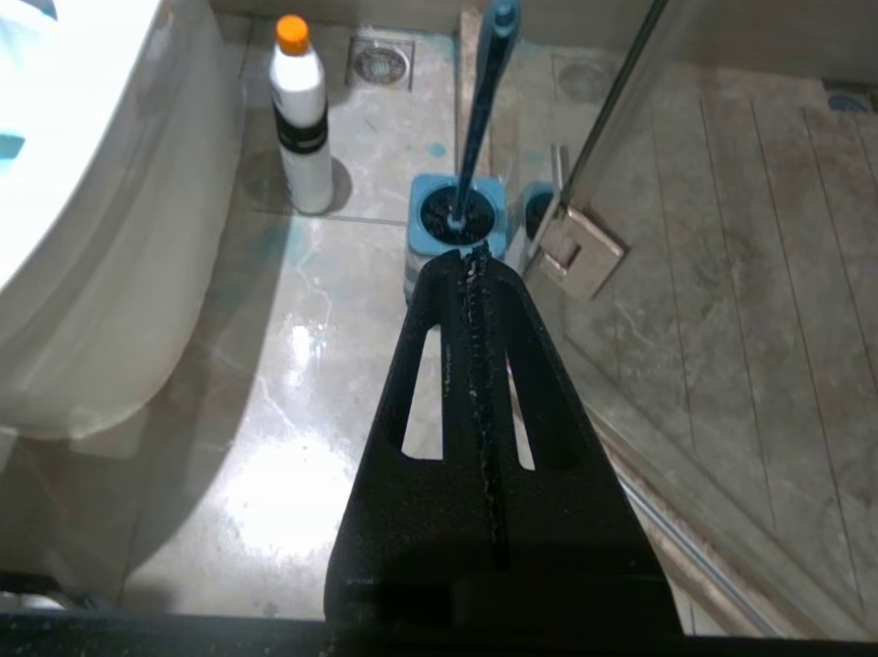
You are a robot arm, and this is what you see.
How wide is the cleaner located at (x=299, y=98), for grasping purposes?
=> 0.056 meters
